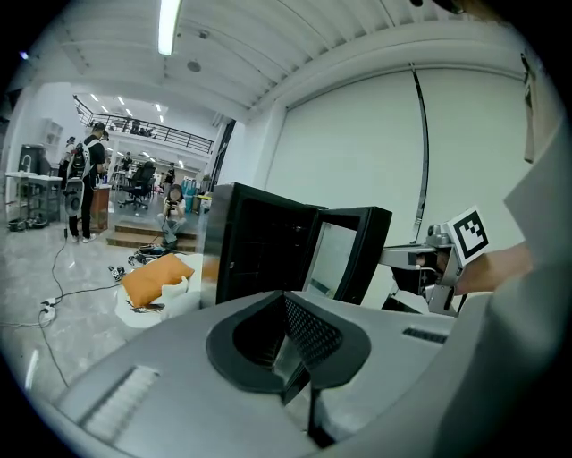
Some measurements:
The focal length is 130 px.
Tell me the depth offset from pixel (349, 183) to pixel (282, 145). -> 0.71 m
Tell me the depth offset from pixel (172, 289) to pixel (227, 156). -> 2.43 m
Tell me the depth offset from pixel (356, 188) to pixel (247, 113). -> 1.35 m
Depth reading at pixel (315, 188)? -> 1.24 m
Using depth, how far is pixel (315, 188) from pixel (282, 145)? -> 0.94 m
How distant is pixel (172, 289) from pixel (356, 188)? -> 1.45 m
